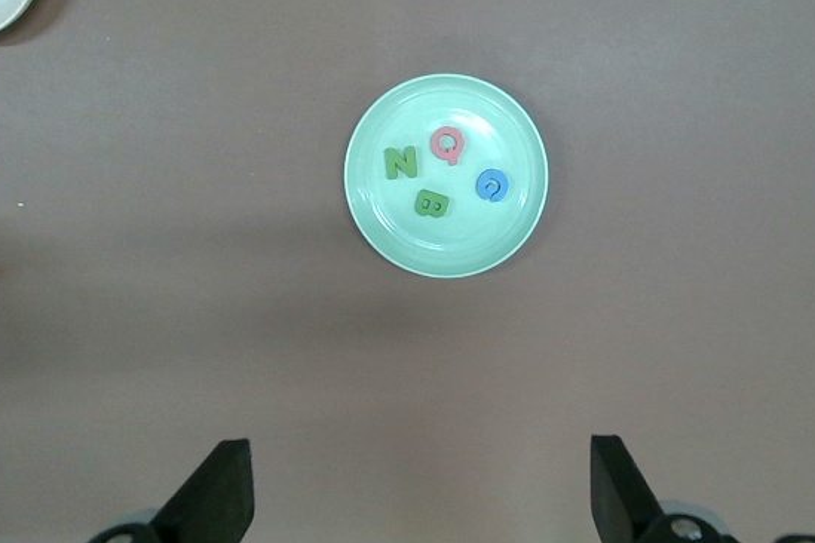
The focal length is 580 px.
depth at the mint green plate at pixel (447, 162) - 576 mm
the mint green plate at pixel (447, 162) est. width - 197 mm
